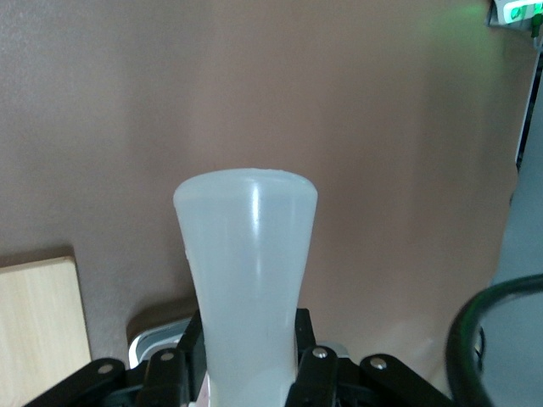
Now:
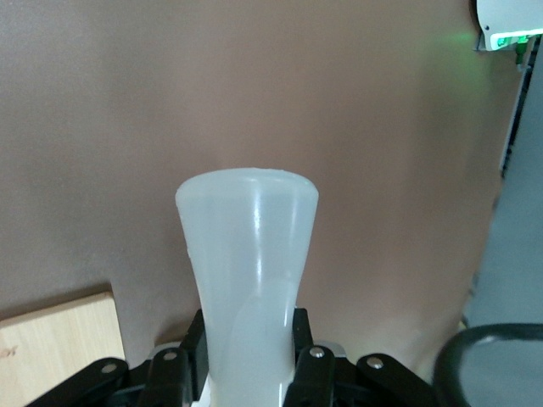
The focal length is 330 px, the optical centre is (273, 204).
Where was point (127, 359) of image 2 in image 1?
[92, 343]
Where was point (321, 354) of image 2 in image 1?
on the gripper
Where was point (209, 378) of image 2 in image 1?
moved
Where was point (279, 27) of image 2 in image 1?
out of view
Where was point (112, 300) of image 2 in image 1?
[73, 267]
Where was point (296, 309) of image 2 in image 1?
on the gripper
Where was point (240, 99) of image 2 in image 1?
[229, 43]
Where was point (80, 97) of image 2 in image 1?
[37, 13]
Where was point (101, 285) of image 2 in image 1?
[60, 247]
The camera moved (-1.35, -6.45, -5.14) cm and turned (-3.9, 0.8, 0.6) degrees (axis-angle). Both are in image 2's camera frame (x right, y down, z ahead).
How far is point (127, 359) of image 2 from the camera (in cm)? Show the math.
Match in image 1: (92, 343)
Lens distortion: small
With the camera's turn undone = (92, 343) rotated by (3.9, -0.8, -0.6) degrees = (92, 320)
Parallax in y = 320 - 359 = -39 px
Pixels from centre = 320 - 204 = 116 px
Depth = (focal length × move down - pixels from centre × move ahead) / parallax = (330 × (-6.45) - 116 × (-5.14)) / (-39) = (-2128.5 - (-596.24)) / (-39) = -1532.26 / (-39) = 39.3 cm
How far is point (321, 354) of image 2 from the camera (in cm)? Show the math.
Match in image 1: it moves with the camera, so can't triangulate
Depth ≈ 11.5 cm
